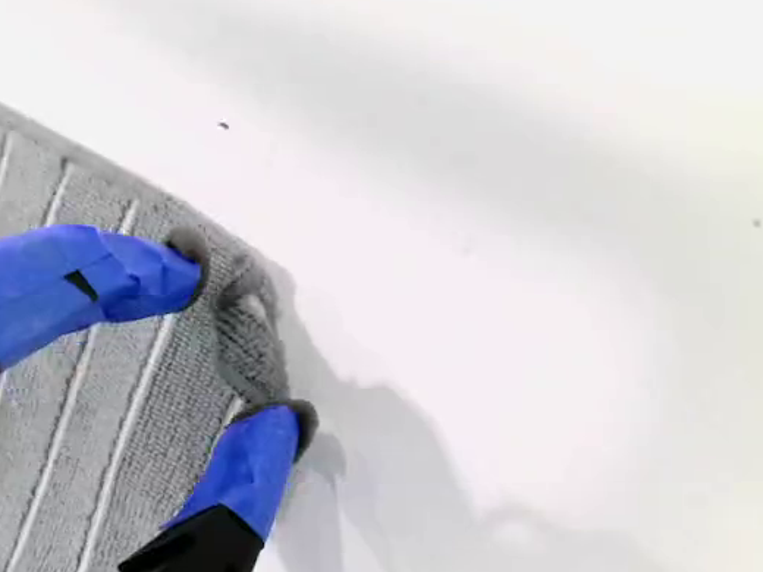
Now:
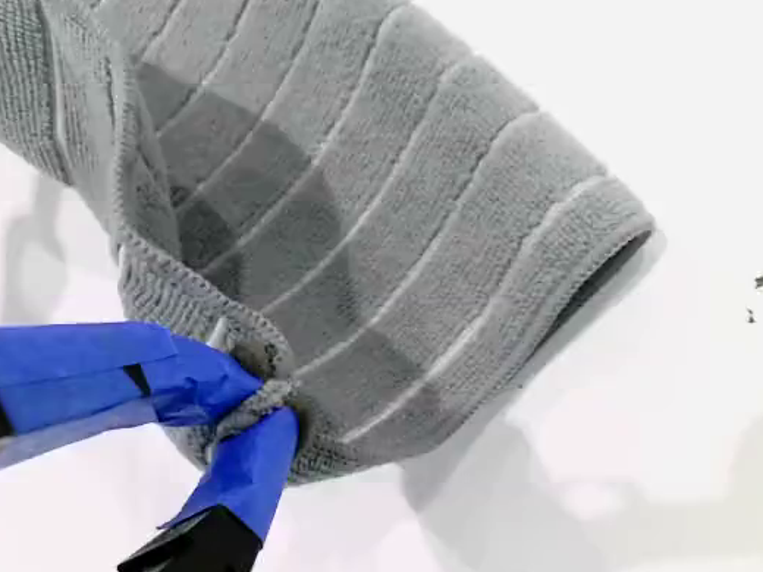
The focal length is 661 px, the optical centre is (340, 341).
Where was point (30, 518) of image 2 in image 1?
out of view
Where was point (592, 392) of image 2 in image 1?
out of view
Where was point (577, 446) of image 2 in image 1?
out of view
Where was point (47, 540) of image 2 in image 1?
out of view
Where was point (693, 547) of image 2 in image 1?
out of view
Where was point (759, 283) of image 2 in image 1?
out of view
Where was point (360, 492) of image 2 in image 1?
out of view
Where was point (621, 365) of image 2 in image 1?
out of view
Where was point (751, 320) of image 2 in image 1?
out of view
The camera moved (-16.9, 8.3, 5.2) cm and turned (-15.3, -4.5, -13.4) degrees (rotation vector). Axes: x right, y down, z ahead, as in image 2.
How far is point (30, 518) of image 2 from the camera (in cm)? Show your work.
Same point in image 1: out of view, so can't triangulate
Depth by eye ≈ 33.5 cm
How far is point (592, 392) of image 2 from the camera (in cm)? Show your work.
Same point in image 1: out of view, so can't triangulate
Depth by eye ≈ 18.9 cm
